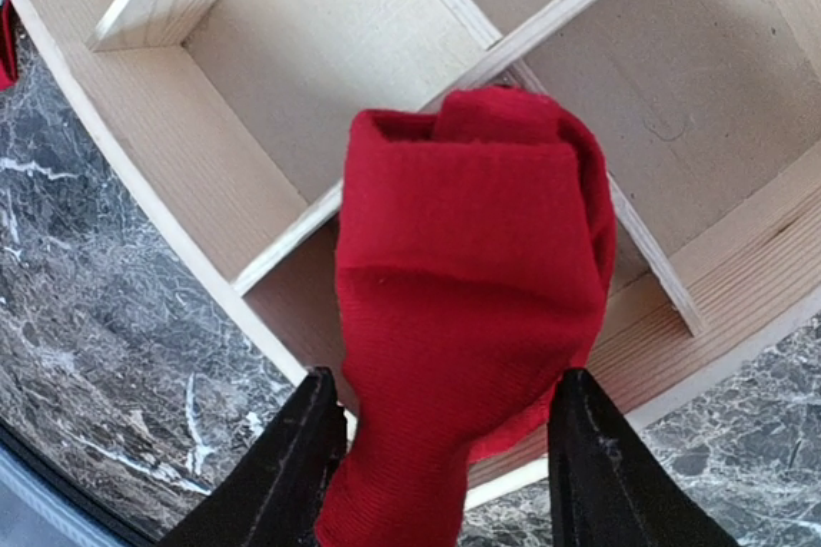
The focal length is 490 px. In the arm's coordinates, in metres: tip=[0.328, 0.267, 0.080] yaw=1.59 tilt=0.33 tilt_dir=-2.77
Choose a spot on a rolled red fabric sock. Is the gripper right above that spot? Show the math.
Rolled red fabric sock: pixel (472, 239)
Going straight down, the gripper lands at: (450, 399)
Gap right in the image ≈ 0.003 m
Gap up in the image ≈ 0.029 m
Image right, in the arm's axes = (cos(yaw), sin(yaw)) = (cos(1.59), sin(1.59)) = (-0.019, 1.000)
Image up, in the arm's axes = (-sin(yaw), cos(yaw)) = (-1.000, -0.019)
Move = gap right × image right + gap up × image up = 0.003 × (-0.019, 1.000) + 0.029 × (-1.000, -0.019) = (-0.029, 0.002) m
New position = tip + move = (0.328, 0.267) + (-0.029, 0.002) = (0.299, 0.269) m
Length of the move = √((-0.029)² + 0.002²) = 0.029 m
Lined up (within 0.02 m)? 0.029 ≥ 0.02, so no
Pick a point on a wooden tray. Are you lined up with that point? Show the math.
Wooden tray: pixel (715, 95)
Going straight down, the gripper lands at: (450, 399)
Gap right in the image ≈ 0.066 m
Gap up in the image ≈ 0.052 m
Image right, in the arm's axes = (cos(yaw), sin(yaw)) = (cos(1.59), sin(1.59)) = (-0.019, 1.000)
Image up, in the arm's axes = (-sin(yaw), cos(yaw)) = (-1.000, -0.019)
Move = gap right × image right + gap up × image up = 0.066 × (-0.019, 1.000) + 0.052 × (-1.000, -0.019) = (-0.053, 0.065) m
New position = tip + move = (0.328, 0.267) + (-0.053, 0.065) = (0.275, 0.332) m
Length of the move = √((-0.053)² + 0.065²) = 0.084 m
Lined up (within 0.02 m)? 0.084 ≥ 0.02, so no
